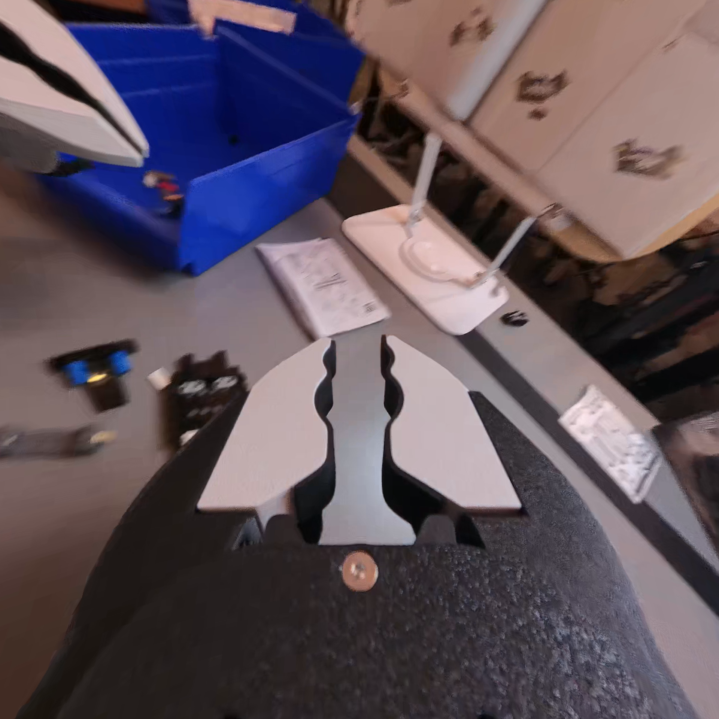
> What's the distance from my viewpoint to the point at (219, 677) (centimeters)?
3.9 centimeters.
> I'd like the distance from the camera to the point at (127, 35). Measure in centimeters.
30.2 centimeters.
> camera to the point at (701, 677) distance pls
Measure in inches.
9.6 inches.
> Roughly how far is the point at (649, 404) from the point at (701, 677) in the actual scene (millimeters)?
1886 millimeters.
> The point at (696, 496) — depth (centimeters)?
33.8 centimeters.
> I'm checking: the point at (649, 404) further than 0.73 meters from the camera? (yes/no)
Yes.
